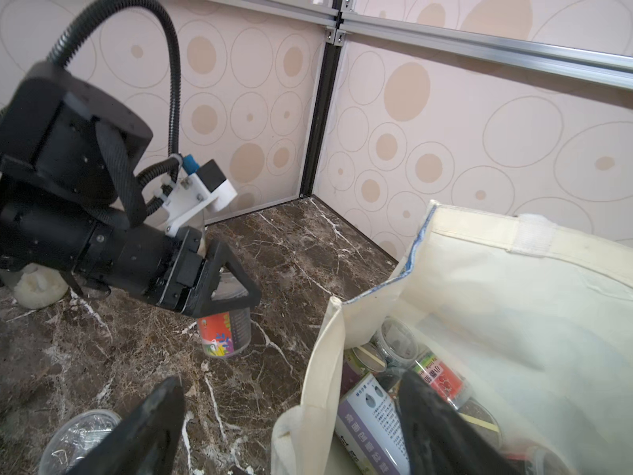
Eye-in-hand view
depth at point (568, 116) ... 43.4 cm
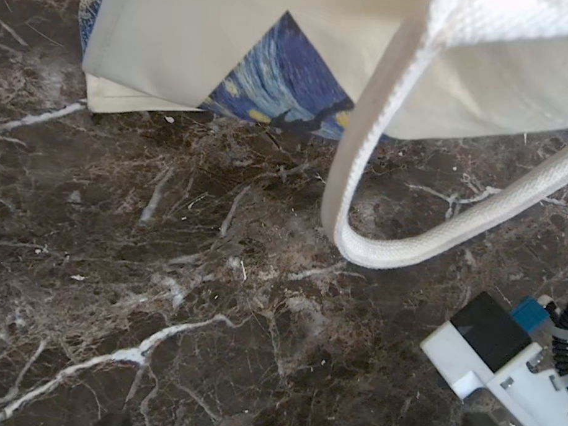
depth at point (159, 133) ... 30.4 cm
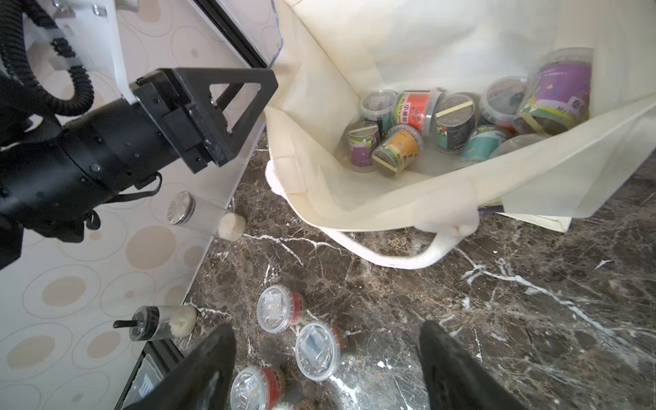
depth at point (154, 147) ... 18.1 cm
